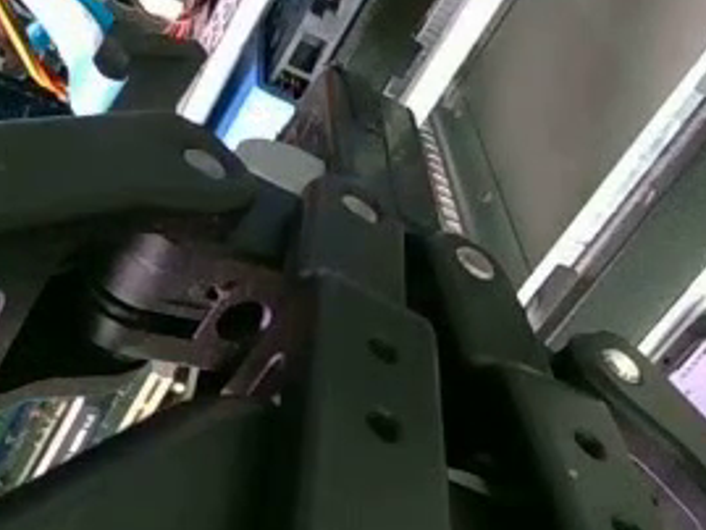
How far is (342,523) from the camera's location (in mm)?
73

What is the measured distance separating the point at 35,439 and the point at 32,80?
0.412 ft

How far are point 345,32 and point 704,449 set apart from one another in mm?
115

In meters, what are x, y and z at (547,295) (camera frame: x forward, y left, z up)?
(0.222, -0.040, -0.006)

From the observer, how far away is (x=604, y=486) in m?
0.092

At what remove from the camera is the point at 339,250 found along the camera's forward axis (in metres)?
0.113

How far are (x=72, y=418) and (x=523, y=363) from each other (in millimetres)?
259

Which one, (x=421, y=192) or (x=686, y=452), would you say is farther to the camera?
(x=421, y=192)

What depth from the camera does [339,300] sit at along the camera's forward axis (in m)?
0.098

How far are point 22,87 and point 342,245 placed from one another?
25.2cm

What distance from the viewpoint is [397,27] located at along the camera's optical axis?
0.664ft

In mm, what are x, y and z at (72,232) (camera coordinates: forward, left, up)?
(95, 26, 3)

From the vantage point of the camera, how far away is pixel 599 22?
287mm

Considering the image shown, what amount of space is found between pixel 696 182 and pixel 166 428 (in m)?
0.147

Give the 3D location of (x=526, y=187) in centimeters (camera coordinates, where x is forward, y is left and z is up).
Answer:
(29.3, -4.8, 2.2)

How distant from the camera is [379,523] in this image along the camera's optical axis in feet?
0.245

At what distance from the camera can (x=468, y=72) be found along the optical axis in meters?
0.366

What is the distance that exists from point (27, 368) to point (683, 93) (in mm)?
142

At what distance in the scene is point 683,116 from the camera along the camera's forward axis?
0.659 feet
